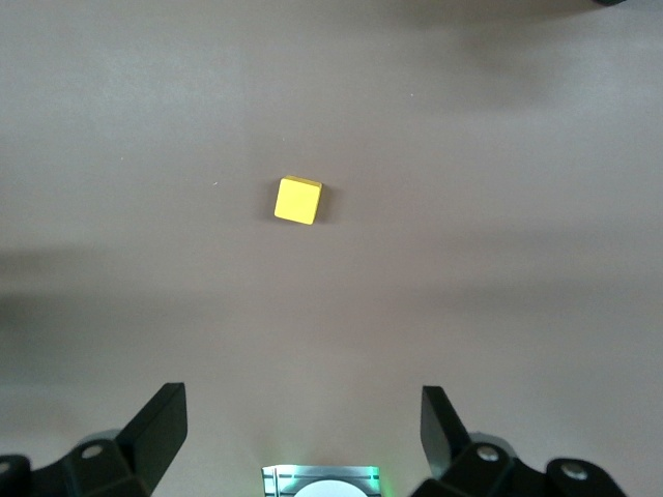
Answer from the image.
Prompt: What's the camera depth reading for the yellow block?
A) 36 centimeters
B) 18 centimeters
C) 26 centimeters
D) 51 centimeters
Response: D)

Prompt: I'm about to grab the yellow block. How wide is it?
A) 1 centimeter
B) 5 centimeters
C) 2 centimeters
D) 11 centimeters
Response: B)

